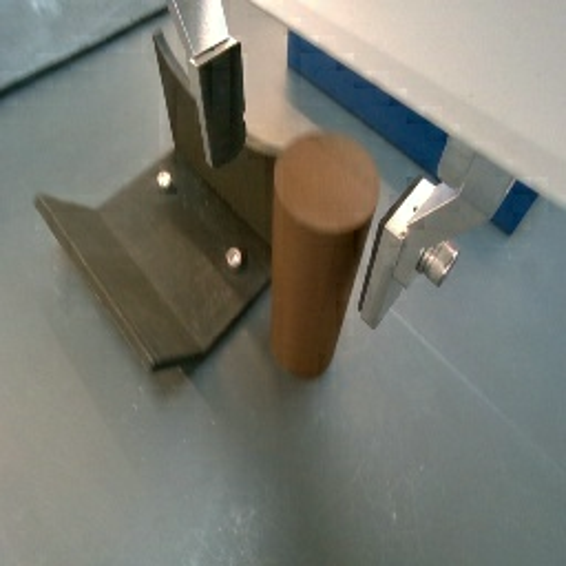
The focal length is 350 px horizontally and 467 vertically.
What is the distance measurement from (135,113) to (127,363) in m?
0.177

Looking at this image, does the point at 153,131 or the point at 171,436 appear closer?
the point at 171,436

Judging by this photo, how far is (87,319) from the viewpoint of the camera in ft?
0.705

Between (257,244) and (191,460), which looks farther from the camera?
(257,244)

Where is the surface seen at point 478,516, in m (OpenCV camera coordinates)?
(0.103, 0.089, 0.174)

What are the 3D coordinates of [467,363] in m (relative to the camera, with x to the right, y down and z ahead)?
(0.117, 0.037, 0.209)

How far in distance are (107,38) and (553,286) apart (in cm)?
42.0

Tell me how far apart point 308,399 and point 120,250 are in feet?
0.457

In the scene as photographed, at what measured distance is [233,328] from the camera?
215 millimetres

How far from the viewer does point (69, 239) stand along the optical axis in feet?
0.635

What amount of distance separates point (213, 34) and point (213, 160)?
0.036 meters

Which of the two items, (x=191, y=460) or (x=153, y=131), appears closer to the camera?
(x=191, y=460)

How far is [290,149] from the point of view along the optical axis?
0.445ft

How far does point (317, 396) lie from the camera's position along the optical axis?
198 millimetres

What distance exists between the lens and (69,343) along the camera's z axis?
0.208 meters

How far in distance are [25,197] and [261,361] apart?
20.3 centimetres

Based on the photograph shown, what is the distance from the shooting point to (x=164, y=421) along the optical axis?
0.623 ft

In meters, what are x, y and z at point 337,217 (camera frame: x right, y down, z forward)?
(0.021, -0.017, 0.121)

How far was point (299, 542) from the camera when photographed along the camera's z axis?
0.167 meters

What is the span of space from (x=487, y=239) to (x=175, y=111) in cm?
23.4

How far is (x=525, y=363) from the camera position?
21.0 centimetres

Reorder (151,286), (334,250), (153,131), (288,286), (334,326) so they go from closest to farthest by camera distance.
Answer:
(334,250) → (288,286) → (334,326) → (151,286) → (153,131)

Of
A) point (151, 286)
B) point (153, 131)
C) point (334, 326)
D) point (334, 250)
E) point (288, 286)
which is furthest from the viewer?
point (153, 131)
